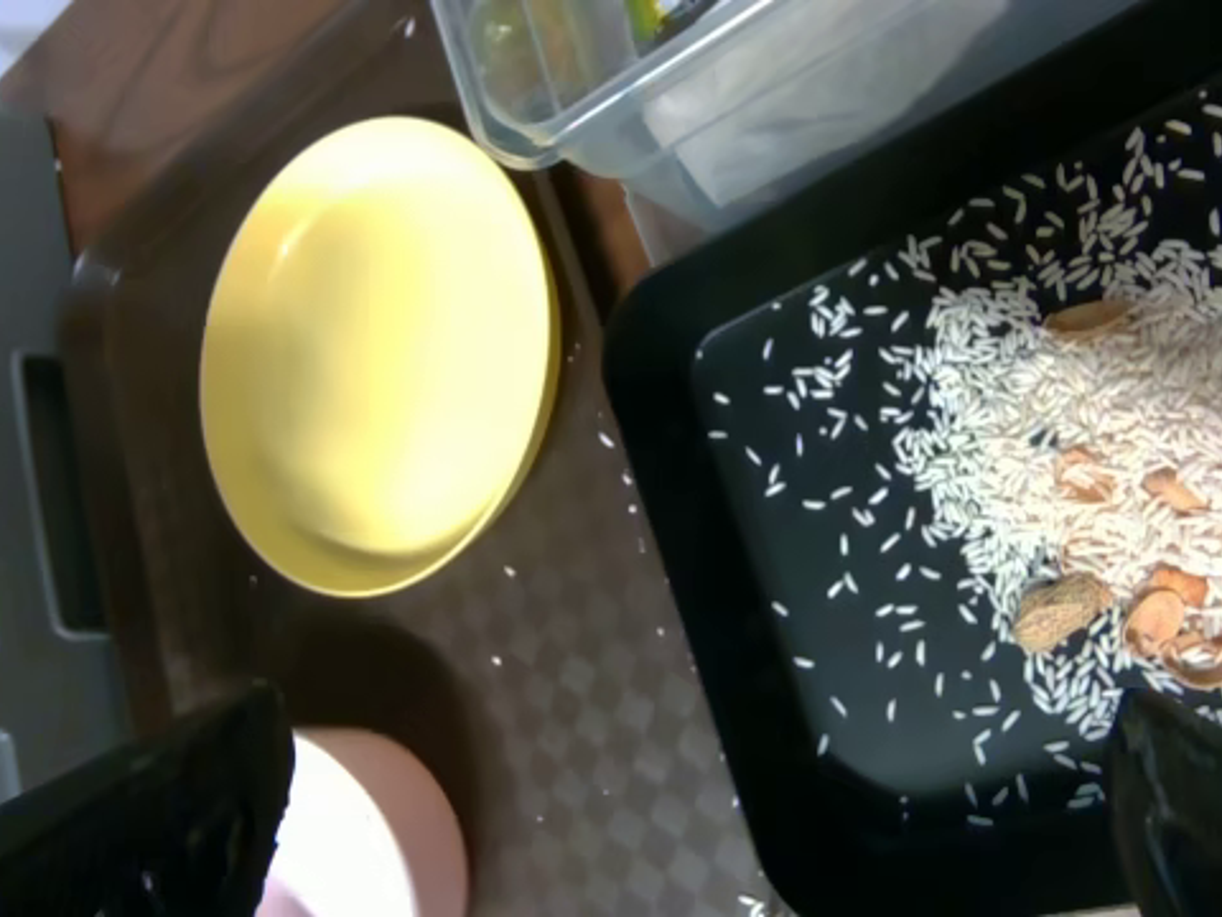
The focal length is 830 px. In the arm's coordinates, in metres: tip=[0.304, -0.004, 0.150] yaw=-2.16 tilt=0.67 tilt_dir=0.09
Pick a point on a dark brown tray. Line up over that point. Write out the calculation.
Dark brown tray: at (518, 671)
Where the gripper would land: (936, 618)
Offset right in the image ≈ -0.148 m
Offset up in the image ≈ -0.027 m
Image right, in the arm's axes = (cos(yaw), sin(yaw)) = (cos(-2.16), sin(-2.16)) = (-0.556, -0.831)
Image up, in the arm's axes = (-sin(yaw), cos(yaw)) = (0.831, -0.556)
Move = offset right * image right + offset up * image up = -0.148 * (-0.556, -0.831) + (-0.027) * (0.831, -0.556) = (0.060, 0.138) m
Target = tip + move = (0.304, -0.004) + (0.060, 0.138) = (0.364, 0.134) m
Length of the move = sqrt(0.060^2 + 0.138^2) = 0.150 m
Already lined up (within 0.02 m)? 0.150 >= 0.02, so no
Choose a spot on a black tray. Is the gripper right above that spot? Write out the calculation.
Black tray: at (874, 849)
Where the gripper would land: (936, 618)
Offset right in the image ≈ -0.019 m
Offset up in the image ≈ -0.067 m
Image right, in the arm's axes = (cos(yaw), sin(yaw)) = (cos(-2.16), sin(-2.16)) = (-0.556, -0.831)
Image up, in the arm's axes = (-sin(yaw), cos(yaw)) = (0.831, -0.556)
Move = offset right * image right + offset up * image up = -0.019 * (-0.556, -0.831) + (-0.067) * (0.831, -0.556) = (-0.045, 0.053) m
Target = tip + move = (0.304, -0.004) + (-0.045, 0.053) = (0.259, 0.049) m
Length of the move = sqrt((-0.045)^2 + 0.053^2) = 0.070 m
Lined up (within 0.02 m)? 0.070 >= 0.02, so no
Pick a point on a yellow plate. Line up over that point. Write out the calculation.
Yellow plate: at (380, 340)
Where the gripper would land: (936, 618)
Offset right in the image ≈ -0.215 m
Offset up in the image ≈ 0.099 m
Image right, in the arm's axes = (cos(yaw), sin(yaw)) = (cos(-2.16), sin(-2.16)) = (-0.556, -0.831)
Image up, in the arm's axes = (-sin(yaw), cos(yaw)) = (0.831, -0.556)
Move = offset right * image right + offset up * image up = -0.215 * (-0.556, -0.831) + 0.099 * (0.831, -0.556) = (0.202, 0.124) m
Target = tip + move = (0.304, -0.004) + (0.202, 0.124) = (0.506, 0.120) m
Length of the move = sqrt(0.202^2 + 0.124^2) = 0.237 m
Already lined up (within 0.02 m)? 0.237 >= 0.02, so no
